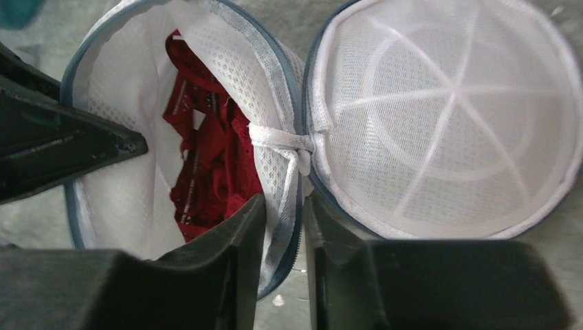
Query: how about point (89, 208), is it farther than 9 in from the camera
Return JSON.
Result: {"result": false}
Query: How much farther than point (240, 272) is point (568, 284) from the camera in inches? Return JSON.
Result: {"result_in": 3.2}
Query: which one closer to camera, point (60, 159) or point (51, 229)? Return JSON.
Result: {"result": "point (60, 159)"}
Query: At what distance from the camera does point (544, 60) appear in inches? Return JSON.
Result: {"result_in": 6.4}
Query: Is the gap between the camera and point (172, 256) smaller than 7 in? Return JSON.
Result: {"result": true}
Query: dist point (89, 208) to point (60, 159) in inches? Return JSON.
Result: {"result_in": 1.3}
